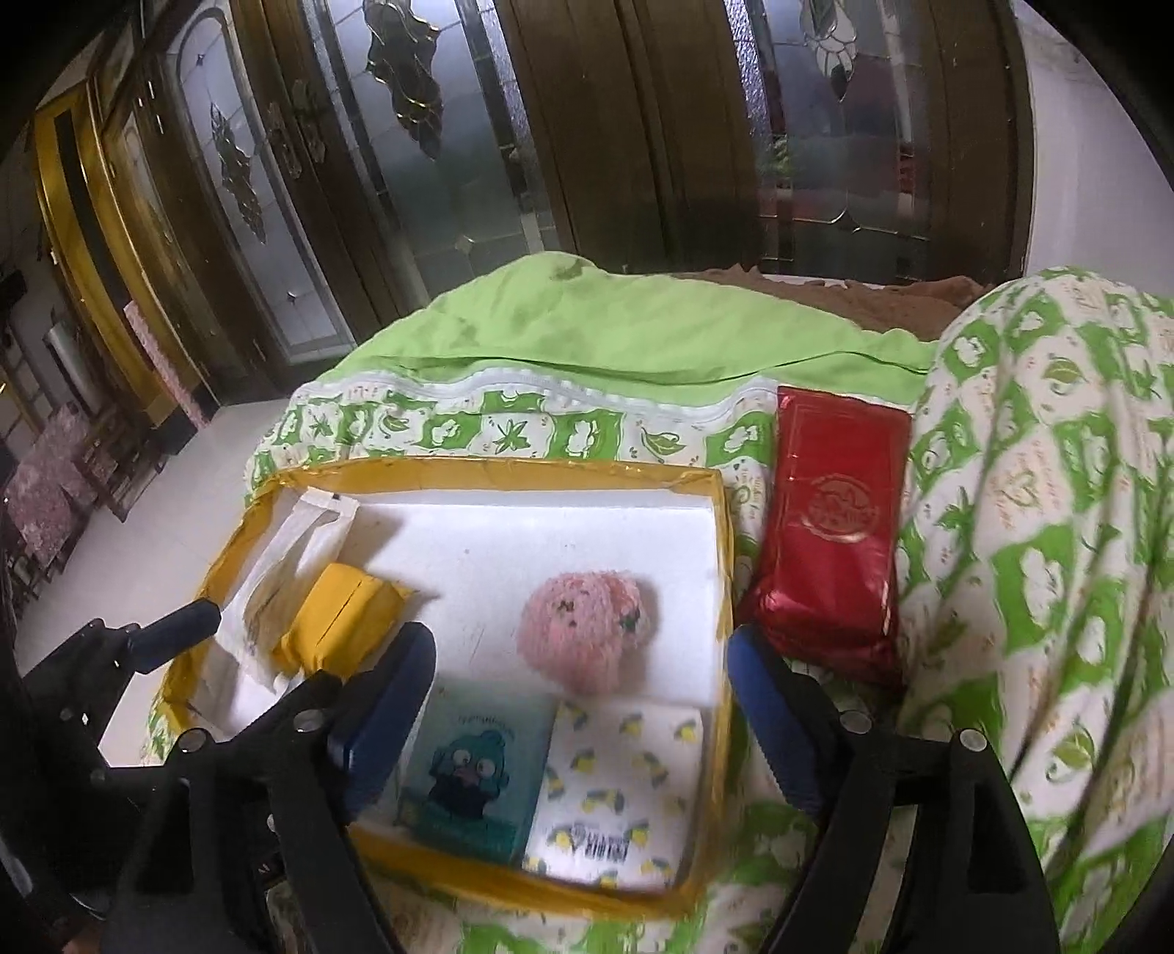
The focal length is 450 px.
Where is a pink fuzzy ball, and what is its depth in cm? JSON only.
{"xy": [580, 632], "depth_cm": 17.1}
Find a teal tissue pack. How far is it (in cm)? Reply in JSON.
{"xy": [478, 778], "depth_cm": 15.0}
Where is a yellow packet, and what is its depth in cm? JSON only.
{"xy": [338, 617], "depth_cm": 19.6}
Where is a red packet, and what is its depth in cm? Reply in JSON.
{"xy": [830, 536], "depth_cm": 17.6}
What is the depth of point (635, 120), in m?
0.598
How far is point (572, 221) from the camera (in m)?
0.811
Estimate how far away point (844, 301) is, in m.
0.366
